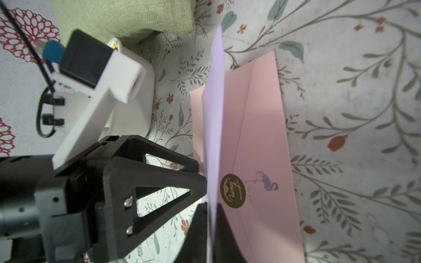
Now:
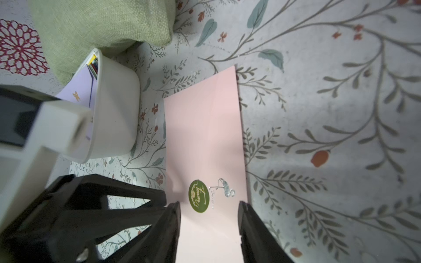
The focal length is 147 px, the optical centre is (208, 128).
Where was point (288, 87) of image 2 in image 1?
[308, 77]
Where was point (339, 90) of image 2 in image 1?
[358, 80]
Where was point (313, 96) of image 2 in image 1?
[332, 85]
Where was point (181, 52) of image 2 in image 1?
[198, 44]
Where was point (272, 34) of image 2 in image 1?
[293, 26]
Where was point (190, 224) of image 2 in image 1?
hidden
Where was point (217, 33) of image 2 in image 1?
[237, 25]
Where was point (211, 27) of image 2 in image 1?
[230, 19]
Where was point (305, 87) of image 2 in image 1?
[324, 77]
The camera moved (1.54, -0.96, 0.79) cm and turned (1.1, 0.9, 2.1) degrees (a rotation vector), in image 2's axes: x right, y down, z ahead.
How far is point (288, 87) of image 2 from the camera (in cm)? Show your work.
Same point in image 1: (308, 77)
Lens distortion: small
Corrected for the turn = (308, 77) rotated by (-1.1, -0.9, -2.1) degrees = (302, 77)
Parallax in x = 302 - 288 = 14 px
Pixels from centre = 302 - 208 = 94 px
Depth = (focal length * move right - pixels from centre * move ahead) / parallax = (147 * 1.54 - 94 * 0.79) / 14 = (226.38 - 74.26) / 14 = 152.12 / 14 = 10.9 cm
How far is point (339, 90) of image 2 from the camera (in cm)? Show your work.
Same point in image 1: (358, 80)
Lens distortion: small
Corrected for the turn = (358, 80) rotated by (-1.1, -0.9, -2.1) degrees = (351, 79)
Parallax in x = 351 - 339 = 12 px
Pixels from centre = 351 - 208 = 143 px
Depth = (focal length * move right - pixels from centre * move ahead) / parallax = (147 * 1.54 - 143 * 0.79) / 12 = (226.38 - 112.97) / 12 = 113.41 / 12 = 9.5 cm
